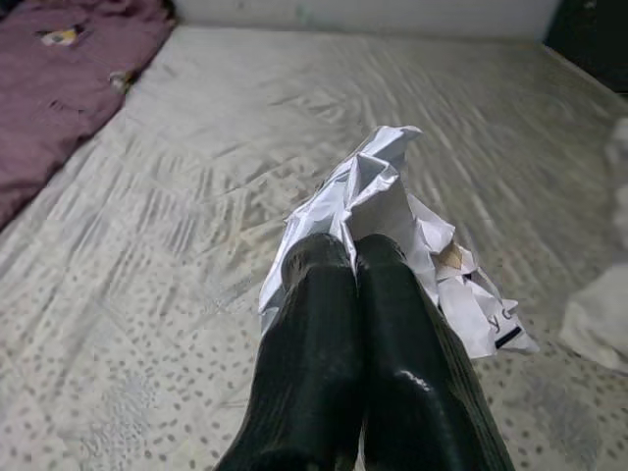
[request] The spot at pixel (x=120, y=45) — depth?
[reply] ~100.1 centimeters.
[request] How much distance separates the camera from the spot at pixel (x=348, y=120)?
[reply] ~86.0 centimeters.
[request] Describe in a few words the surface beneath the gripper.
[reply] A pale, wrinkled, spotted covering
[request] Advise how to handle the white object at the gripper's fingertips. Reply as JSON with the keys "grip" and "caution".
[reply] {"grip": "light pinch on a folded part", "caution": "avoid squeezing or pulling hard, as it could tear or crush further"}
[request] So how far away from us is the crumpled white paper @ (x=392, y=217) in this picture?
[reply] ~12.0 centimeters.
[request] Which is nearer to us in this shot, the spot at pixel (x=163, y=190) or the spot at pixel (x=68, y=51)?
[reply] The spot at pixel (x=163, y=190).
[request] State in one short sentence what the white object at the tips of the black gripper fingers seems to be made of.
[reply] It seems to be made of crumpled paper.
